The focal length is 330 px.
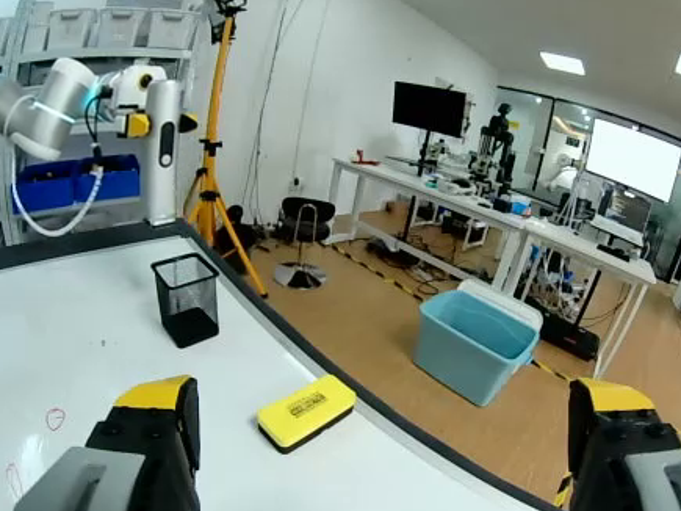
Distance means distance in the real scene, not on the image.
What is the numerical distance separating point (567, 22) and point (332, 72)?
2528mm

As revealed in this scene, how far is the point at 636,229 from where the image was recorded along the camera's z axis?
1398 mm

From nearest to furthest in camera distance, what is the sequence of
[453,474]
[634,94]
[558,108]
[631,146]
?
1. [453,474]
2. [631,146]
3. [634,94]
4. [558,108]

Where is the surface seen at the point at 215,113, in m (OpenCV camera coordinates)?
(-0.783, -0.838, 1.772)

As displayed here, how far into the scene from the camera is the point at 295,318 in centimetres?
183.0

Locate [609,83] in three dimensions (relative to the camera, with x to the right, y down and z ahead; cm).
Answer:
(380.9, -248.9, 308.2)

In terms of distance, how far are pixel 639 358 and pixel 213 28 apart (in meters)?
3.882

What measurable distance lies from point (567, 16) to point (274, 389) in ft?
12.181

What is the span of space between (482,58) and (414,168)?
3.324m

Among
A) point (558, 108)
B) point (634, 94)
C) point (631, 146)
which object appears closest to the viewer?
point (631, 146)

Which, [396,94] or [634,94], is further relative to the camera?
[634,94]

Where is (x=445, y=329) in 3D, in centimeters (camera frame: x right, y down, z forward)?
(45.0, 32.8, 136.1)

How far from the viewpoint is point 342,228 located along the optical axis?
318.4 centimetres

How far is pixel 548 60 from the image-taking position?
10.738 ft

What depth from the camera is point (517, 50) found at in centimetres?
347.7

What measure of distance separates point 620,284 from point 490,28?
3.615 meters

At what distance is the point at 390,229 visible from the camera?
136.27 inches

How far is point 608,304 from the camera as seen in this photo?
8.038 feet

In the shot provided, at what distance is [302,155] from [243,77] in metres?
0.957

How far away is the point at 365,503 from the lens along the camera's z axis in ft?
0.808

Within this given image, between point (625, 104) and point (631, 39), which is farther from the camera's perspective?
point (625, 104)

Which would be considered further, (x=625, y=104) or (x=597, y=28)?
(x=625, y=104)

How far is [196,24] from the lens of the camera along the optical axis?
57.59 inches
